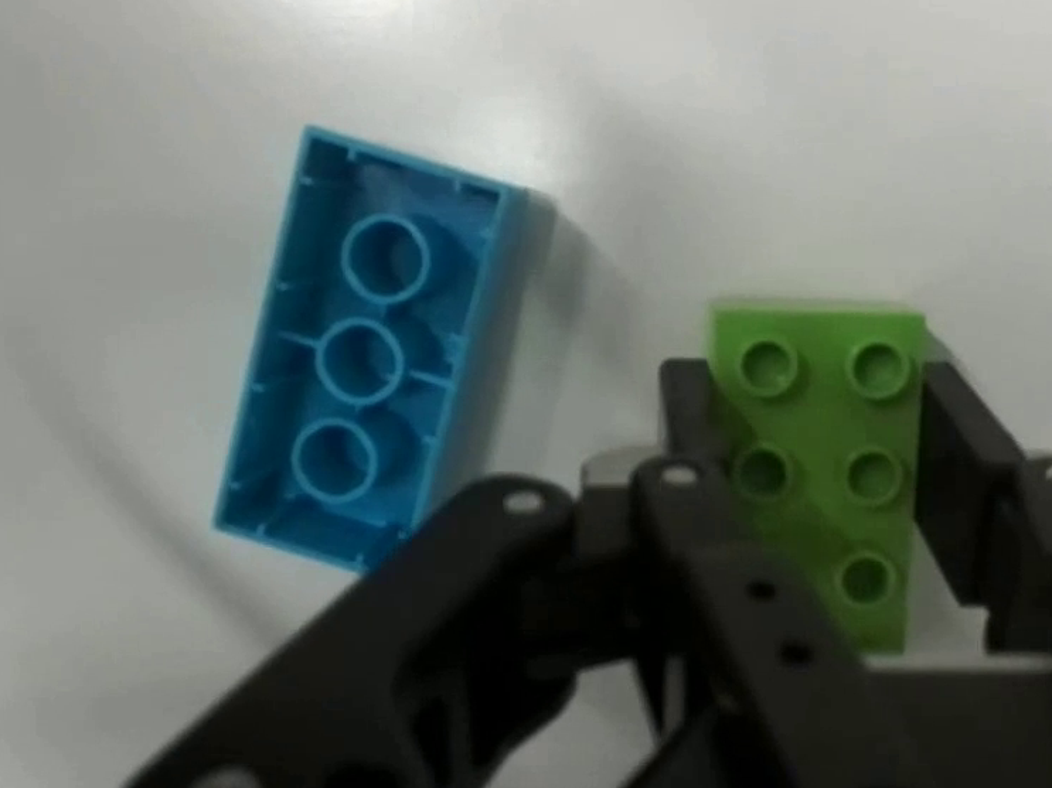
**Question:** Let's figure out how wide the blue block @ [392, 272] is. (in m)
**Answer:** The blue block @ [392, 272]: about 0.033 m.

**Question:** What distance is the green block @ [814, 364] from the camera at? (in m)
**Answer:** Approximately 0.162 m.

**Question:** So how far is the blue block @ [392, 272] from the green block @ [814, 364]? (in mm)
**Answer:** Around 67 mm.

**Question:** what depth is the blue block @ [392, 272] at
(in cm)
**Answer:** It's about 16.2 cm away.

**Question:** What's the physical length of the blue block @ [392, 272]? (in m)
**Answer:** Estimated 0.064 m.

